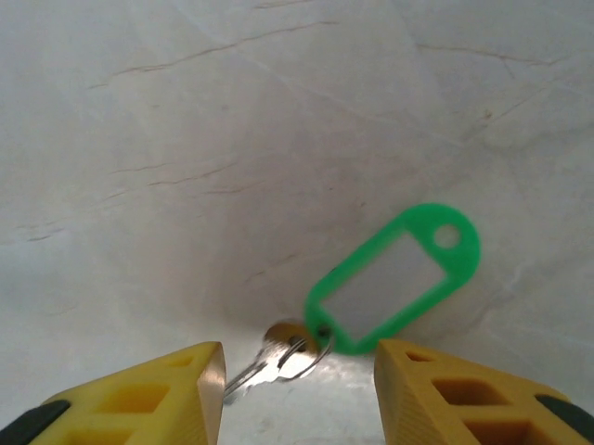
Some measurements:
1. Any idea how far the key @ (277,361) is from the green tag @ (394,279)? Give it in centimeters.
Roughly 4.2 cm
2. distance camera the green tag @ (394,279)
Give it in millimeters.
Roughly 92 mm
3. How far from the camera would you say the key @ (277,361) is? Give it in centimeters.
Roughly 10.5 cm
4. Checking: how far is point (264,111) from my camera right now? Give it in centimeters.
Roughly 9.3 cm
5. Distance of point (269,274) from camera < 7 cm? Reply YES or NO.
NO
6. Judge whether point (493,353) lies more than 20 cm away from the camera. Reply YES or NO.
NO
